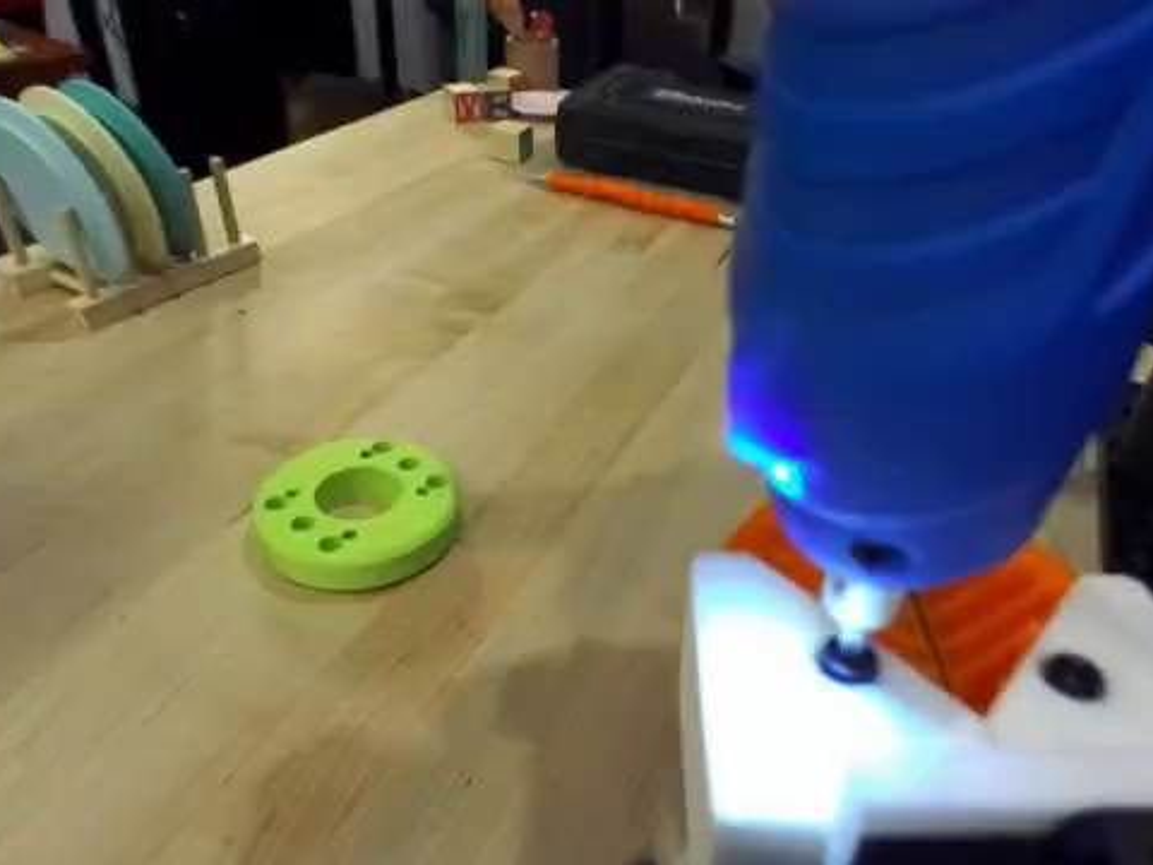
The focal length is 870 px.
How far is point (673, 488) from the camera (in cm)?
44.8
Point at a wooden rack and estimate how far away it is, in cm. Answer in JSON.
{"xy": [102, 301], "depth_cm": 51.8}
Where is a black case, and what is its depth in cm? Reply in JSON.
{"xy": [647, 128], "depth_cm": 77.0}
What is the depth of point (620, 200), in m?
0.746
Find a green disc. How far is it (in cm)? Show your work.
Location: (354, 512)
Endpoints: (255, 515), (455, 515)
Span in the image = 455 - 255 = 200 px
True span ≈ 8.4 cm
Distance from the camera = focal length × true span / span in the image = 870 × 8.4 / 200 = 36.5 cm
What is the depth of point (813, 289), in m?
0.106
